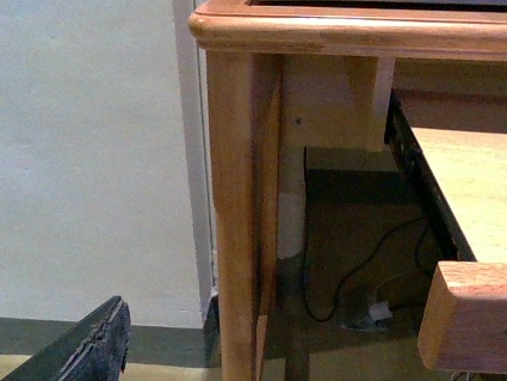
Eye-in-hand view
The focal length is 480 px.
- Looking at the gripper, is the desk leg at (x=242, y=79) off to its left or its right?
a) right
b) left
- b) left
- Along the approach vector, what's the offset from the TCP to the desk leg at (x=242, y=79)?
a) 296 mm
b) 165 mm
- a) 296 mm
